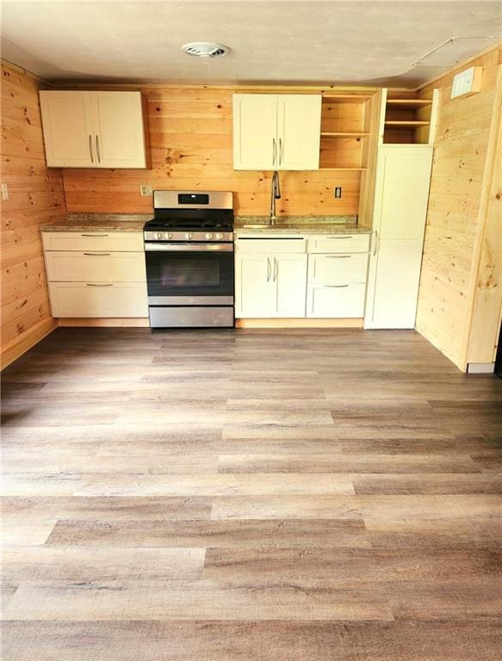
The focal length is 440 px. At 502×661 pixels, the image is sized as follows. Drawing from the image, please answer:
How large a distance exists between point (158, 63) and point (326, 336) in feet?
8.50

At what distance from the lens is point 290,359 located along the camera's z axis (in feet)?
11.5

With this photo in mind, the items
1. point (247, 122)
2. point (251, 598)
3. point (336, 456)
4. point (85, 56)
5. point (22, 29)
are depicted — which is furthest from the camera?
point (247, 122)

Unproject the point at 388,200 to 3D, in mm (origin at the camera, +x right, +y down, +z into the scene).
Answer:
(1210, -1138, 3904)

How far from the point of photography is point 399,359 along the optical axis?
3.50m

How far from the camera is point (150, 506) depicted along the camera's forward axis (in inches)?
74.5

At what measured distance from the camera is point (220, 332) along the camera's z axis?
414 cm

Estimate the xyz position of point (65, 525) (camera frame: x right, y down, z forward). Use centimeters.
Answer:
(-74, 78, 179)

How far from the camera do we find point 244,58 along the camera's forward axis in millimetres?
3188

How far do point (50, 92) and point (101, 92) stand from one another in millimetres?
436

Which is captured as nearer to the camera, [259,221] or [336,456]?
[336,456]

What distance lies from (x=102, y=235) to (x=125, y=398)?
1.80 m

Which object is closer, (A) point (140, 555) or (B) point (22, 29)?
(A) point (140, 555)

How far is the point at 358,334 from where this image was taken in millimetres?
4102

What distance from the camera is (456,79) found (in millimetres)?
3250

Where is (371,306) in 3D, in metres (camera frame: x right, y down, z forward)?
(1.13, -0.22, 4.17)

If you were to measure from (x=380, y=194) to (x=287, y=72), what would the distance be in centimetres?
126

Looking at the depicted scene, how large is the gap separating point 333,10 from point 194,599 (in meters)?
2.78

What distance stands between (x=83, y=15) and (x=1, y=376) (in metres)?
2.34

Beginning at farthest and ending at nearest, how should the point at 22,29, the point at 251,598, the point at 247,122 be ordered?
the point at 247,122, the point at 22,29, the point at 251,598

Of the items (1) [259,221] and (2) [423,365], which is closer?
(2) [423,365]

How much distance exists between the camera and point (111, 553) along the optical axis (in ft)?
5.41

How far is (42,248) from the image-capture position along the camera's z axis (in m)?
3.97
